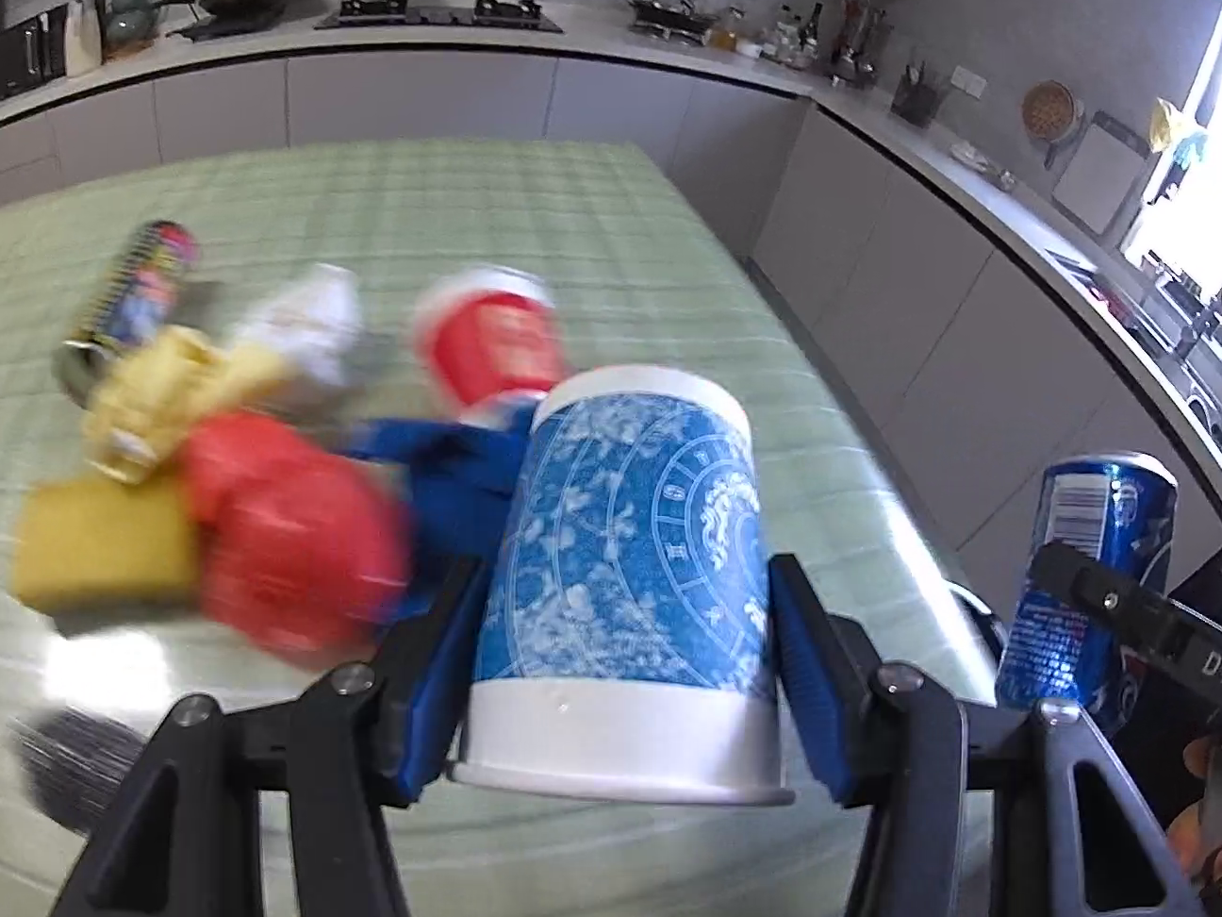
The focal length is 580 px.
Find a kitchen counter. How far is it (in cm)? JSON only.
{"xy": [355, 41], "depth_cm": 118.5}
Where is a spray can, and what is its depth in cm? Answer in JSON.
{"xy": [136, 296], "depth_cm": 24.0}
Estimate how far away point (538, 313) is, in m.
0.271
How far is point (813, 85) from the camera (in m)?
1.720
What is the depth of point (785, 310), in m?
1.984
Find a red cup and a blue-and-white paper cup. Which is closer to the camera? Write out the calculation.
Red cup: at (499, 341), depth ~ 25.2 cm
Blue-and-white paper cup: at (629, 579), depth ~ 9.1 cm
Depths: 9.1 < 25.2
Closer: blue-and-white paper cup
